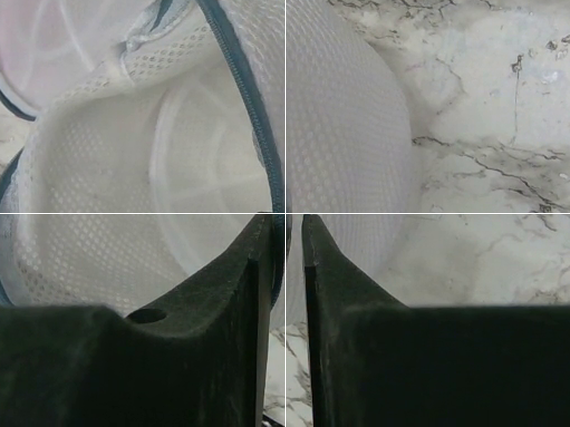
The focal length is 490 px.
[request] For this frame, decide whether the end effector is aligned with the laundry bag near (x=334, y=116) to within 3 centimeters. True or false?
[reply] True
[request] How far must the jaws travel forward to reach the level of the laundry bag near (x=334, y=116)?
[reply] 3.8 centimeters
